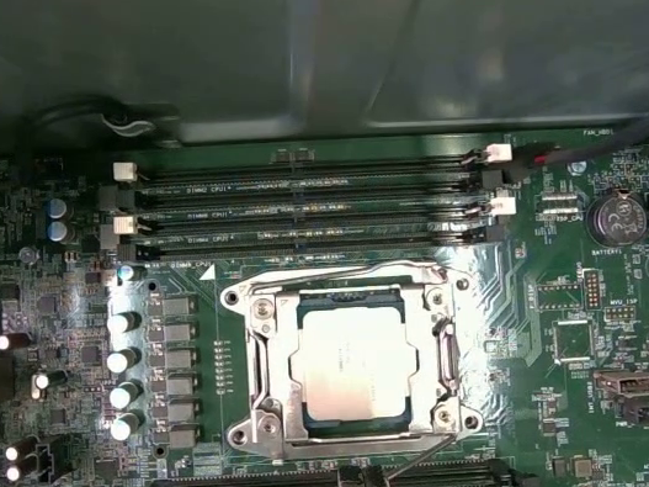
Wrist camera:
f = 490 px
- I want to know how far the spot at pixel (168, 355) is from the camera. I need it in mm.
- 186 mm from the camera.
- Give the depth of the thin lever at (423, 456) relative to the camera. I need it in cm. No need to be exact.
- It's roughly 19 cm from the lens.
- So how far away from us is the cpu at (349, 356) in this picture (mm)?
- About 190 mm from the camera.
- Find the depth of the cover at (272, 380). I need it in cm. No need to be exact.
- Somewhere near 19 cm.
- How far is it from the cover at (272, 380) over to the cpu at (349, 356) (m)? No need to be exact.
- Around 0.03 m, point to point.
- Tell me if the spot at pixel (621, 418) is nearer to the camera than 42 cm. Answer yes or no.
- Yes
